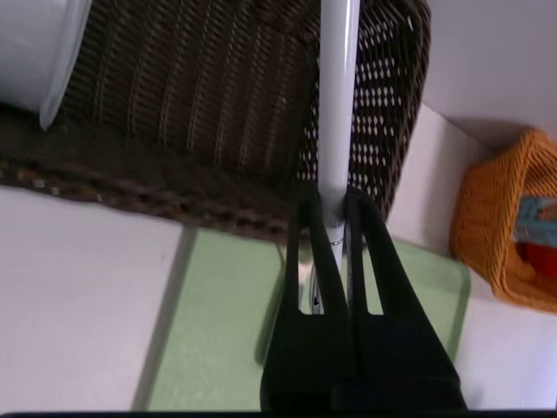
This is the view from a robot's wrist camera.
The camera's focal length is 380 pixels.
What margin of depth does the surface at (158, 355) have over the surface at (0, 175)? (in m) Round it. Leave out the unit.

0.14

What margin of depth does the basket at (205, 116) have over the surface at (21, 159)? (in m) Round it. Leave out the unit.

0.14

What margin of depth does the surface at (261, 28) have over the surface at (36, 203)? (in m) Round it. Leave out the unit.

0.06

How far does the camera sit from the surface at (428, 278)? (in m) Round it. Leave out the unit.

0.46

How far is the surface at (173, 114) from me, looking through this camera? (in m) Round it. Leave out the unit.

0.28

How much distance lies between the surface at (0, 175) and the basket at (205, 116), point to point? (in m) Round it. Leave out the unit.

0.16

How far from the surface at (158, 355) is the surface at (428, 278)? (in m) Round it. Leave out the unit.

0.33

